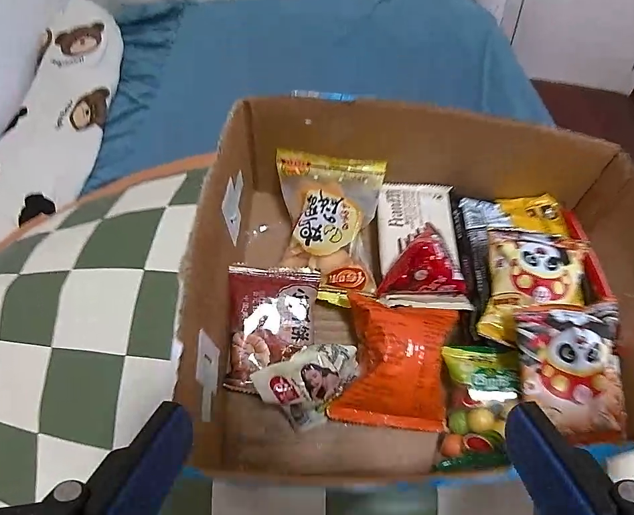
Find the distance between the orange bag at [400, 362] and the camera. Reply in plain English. The depth at the orange bag at [400, 362] is 24.9 cm.
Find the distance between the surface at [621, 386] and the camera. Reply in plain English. The depth at the surface at [621, 386] is 26.0 cm.
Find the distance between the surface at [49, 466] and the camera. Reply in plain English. The depth at the surface at [49, 466] is 24.4 cm.
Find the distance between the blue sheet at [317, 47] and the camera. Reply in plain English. The depth at the blue sheet at [317, 47] is 106.9 cm.
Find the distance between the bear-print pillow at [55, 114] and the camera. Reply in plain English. The depth at the bear-print pillow at [55, 114] is 91.8 cm.
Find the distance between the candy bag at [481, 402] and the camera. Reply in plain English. The depth at the candy bag at [481, 402] is 24.4 cm.
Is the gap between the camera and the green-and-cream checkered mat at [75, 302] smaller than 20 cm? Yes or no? no
